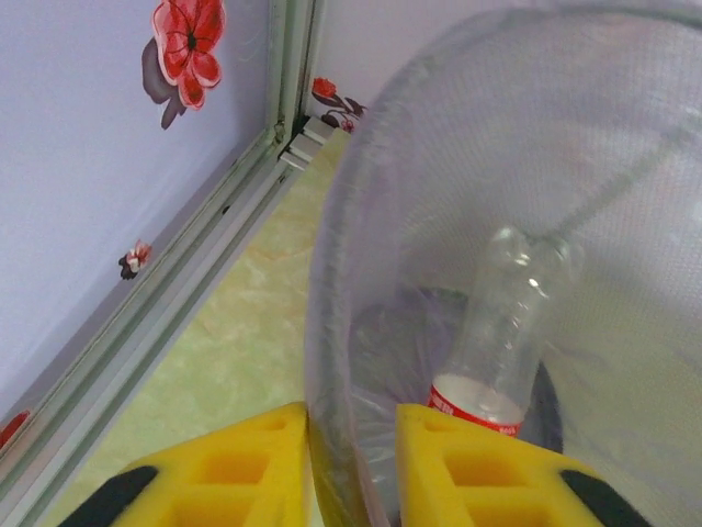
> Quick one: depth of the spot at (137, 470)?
6.1 cm or so.
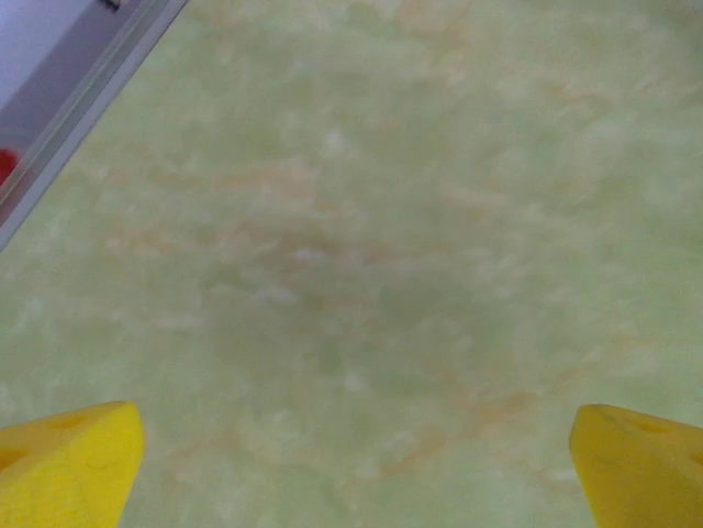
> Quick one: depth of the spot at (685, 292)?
21.5 cm or so.
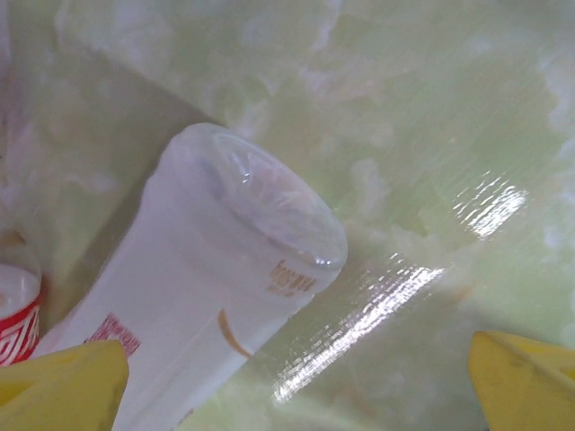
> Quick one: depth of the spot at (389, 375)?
16.5 cm or so.
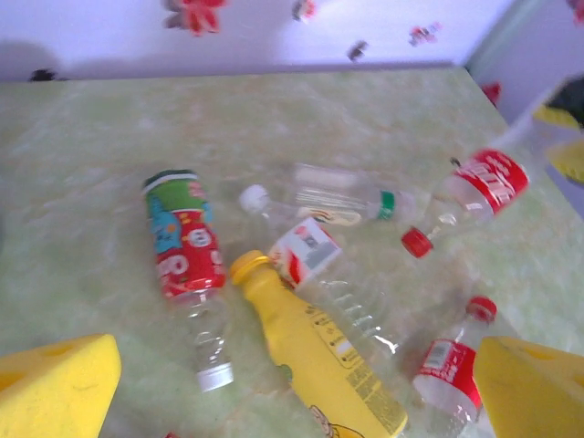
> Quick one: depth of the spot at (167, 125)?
47.0 cm or so.
